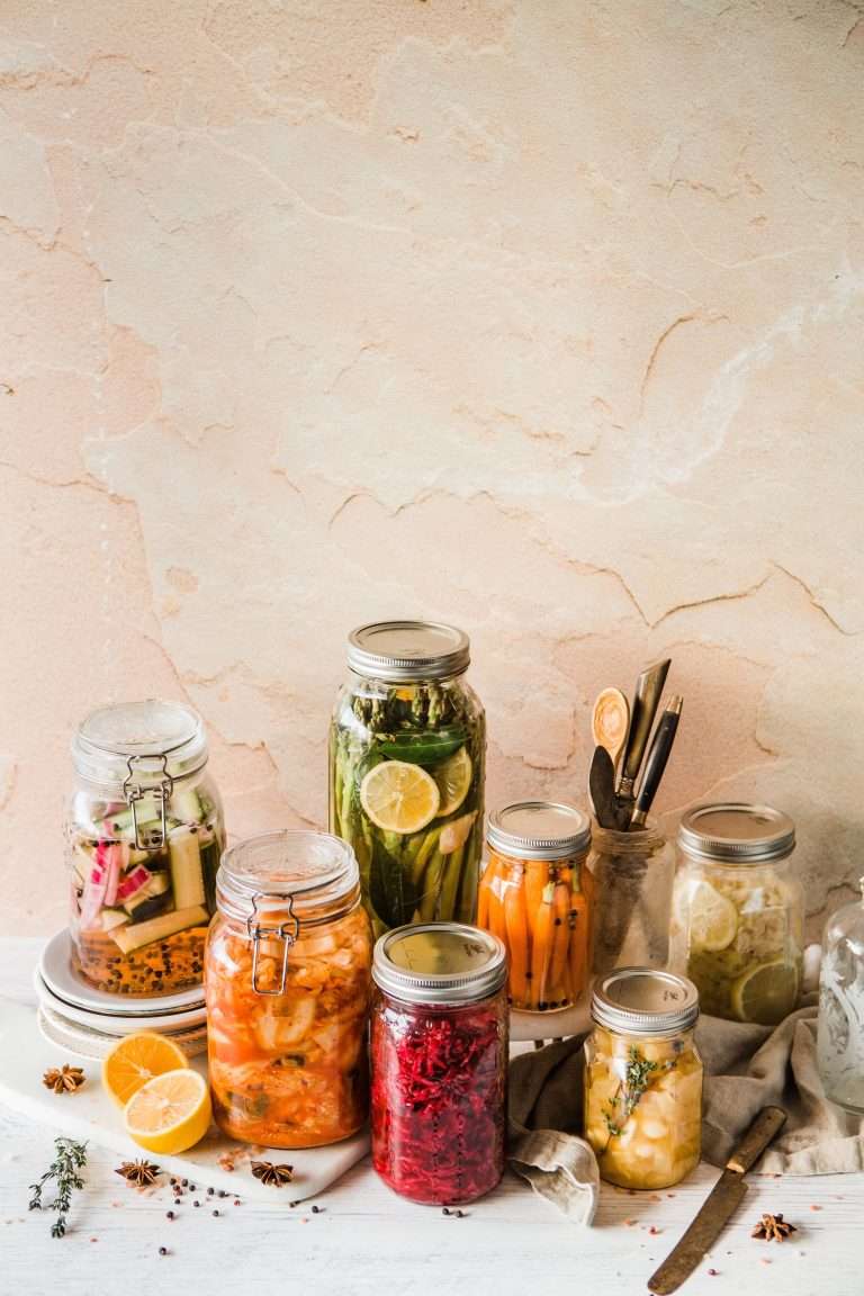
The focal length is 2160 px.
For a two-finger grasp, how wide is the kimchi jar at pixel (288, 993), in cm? 10.7
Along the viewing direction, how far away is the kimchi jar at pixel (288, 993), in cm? 140.0
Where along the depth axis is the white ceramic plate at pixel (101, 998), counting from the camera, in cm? 151.8
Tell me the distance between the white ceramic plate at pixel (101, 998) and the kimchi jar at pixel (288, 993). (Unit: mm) 183
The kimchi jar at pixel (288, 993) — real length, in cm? 20.5
